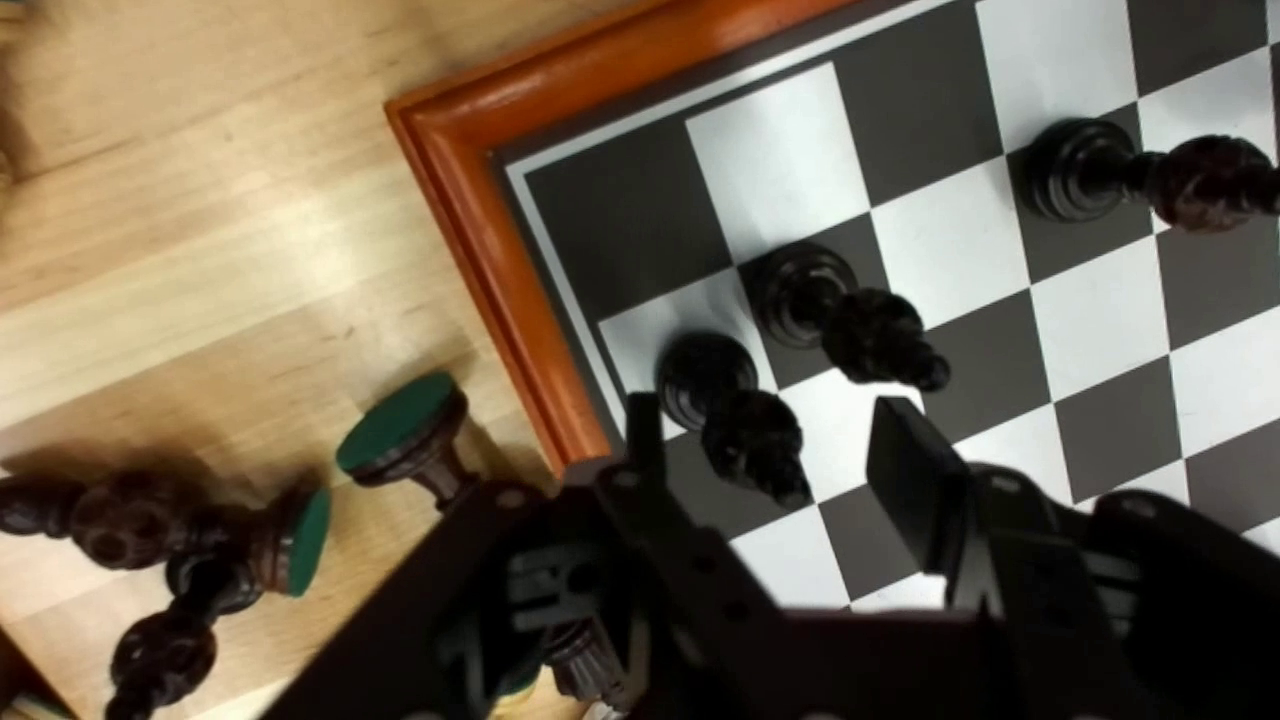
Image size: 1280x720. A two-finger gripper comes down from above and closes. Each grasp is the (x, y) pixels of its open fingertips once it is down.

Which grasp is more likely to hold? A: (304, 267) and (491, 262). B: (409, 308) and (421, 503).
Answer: B

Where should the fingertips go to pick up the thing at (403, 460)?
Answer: [[374, 362], [450, 466]]

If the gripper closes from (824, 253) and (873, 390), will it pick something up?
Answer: Yes

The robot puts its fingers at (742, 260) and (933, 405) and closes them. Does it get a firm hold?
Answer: Yes

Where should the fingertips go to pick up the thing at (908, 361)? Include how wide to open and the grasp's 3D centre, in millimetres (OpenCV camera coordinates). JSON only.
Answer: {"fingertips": [[847, 397], [856, 249]], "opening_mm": 34, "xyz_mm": [47, -8, 163]}

